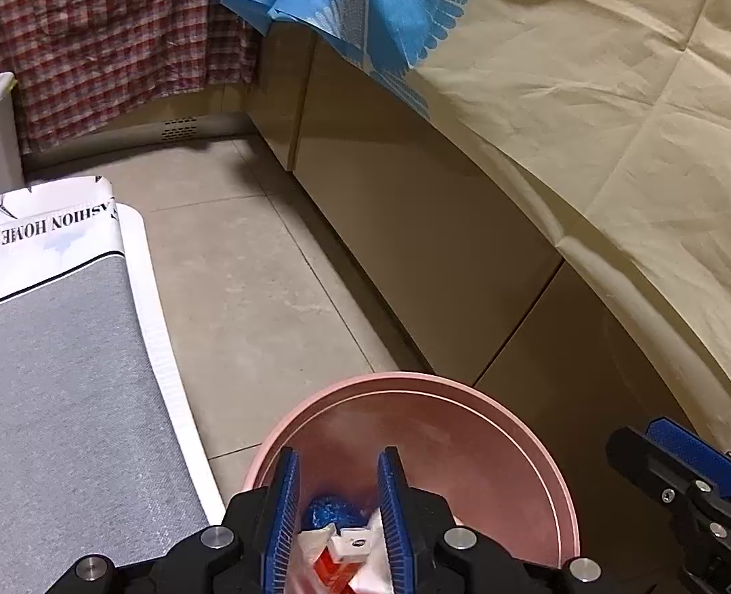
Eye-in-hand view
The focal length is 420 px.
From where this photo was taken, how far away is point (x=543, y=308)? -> 385 mm
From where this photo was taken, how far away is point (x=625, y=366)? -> 307 mm
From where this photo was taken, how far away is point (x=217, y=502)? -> 187 mm
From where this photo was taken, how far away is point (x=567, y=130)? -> 266 mm
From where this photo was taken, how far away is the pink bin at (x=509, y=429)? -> 319 mm
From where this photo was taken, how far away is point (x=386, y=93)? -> 532 mm
